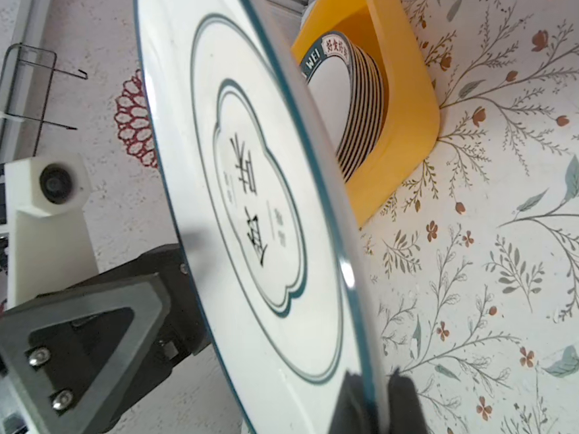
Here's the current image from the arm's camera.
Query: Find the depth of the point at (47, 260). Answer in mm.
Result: 258 mm
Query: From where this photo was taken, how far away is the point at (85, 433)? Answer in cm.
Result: 22.7 cm
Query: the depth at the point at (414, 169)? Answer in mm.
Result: 416 mm
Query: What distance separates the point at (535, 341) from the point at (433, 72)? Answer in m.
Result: 0.244 m
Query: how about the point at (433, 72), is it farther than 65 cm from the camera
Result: No
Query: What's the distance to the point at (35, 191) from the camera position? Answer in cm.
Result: 26.1 cm
